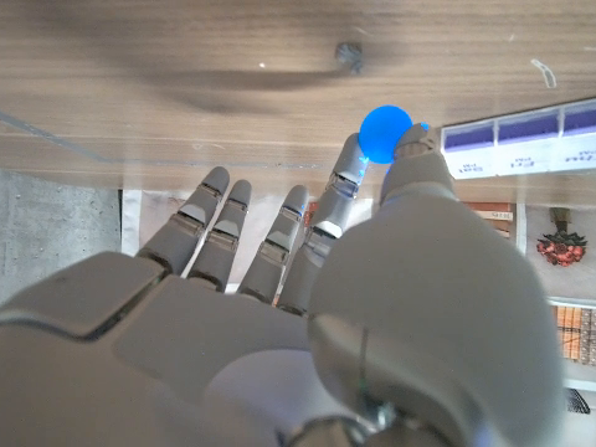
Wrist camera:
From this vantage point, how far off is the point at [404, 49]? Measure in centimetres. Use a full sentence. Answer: The point at [404, 49] lies at roughly 13.7 centimetres from the camera.
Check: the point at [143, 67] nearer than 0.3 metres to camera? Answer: Yes
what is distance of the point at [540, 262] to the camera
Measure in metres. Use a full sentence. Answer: The point at [540, 262] sits 0.630 metres from the camera.
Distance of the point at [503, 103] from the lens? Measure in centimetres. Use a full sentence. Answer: From the viewpoint of this photo, the point at [503, 103] is 19.0 centimetres away.
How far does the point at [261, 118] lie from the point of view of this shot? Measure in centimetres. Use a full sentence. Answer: The point at [261, 118] is at a depth of 21.0 centimetres.
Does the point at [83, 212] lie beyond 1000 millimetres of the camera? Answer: No
